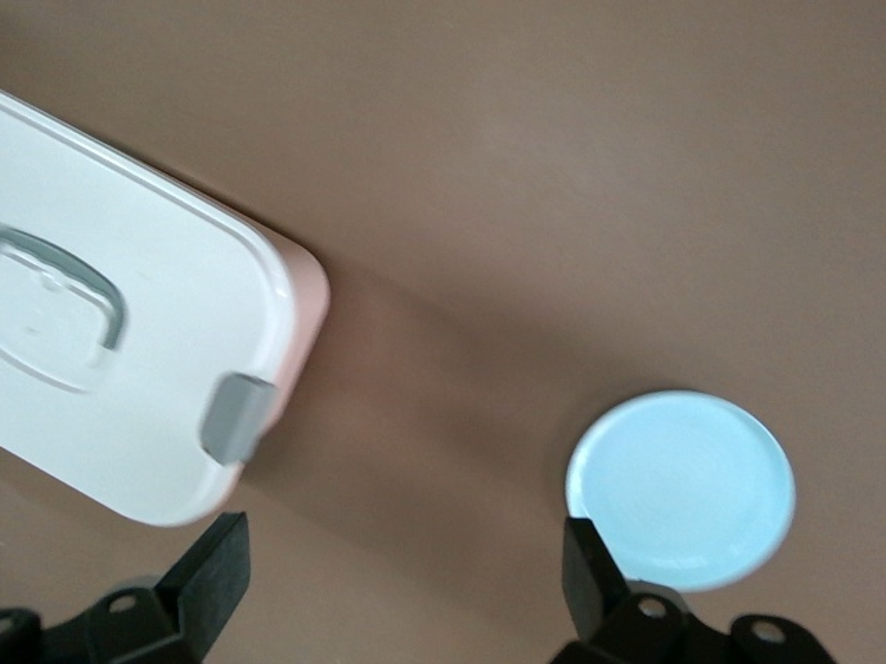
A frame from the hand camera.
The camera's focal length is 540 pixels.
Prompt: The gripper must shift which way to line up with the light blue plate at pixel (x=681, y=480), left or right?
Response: right

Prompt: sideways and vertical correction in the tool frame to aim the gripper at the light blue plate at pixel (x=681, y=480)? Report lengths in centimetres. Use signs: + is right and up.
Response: [22.3, -10.7]

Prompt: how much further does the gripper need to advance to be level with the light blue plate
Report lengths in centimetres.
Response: 29.9

